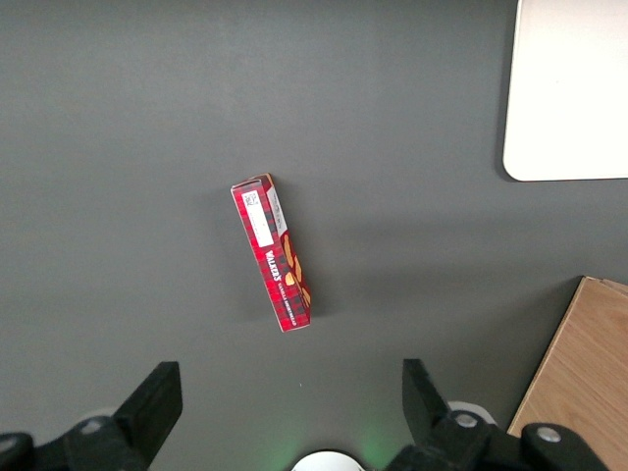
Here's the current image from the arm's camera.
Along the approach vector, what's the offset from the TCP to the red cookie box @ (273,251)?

about 34.9 cm

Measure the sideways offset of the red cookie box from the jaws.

left 4.4 cm

